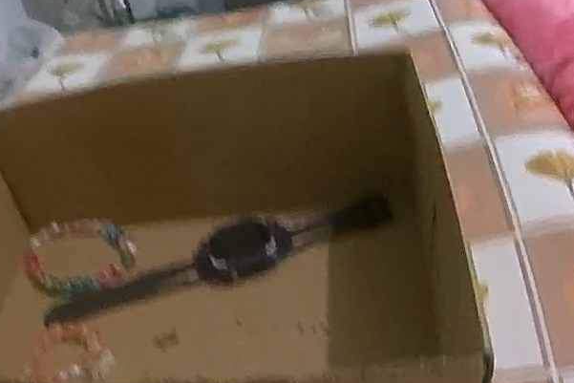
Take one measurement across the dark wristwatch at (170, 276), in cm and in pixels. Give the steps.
Real size ≈ 23.8 cm
Edges: (46, 323), (384, 196)
Size in pixels = √((384 - 46)² + (323 - 196)²) = 361 px
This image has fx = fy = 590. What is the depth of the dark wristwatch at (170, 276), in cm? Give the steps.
Distance from the camera = focal length · real size / size in pixels = 590 · 23.8 / 361 = 38.9 cm
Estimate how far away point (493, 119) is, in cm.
41.1
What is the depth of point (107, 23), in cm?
193.7
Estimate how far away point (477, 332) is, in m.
0.18
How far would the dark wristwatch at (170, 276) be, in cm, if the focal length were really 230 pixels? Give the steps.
Distance from the camera = focal length · real size / size in pixels = 230 · 23.8 / 361 = 15.2 cm
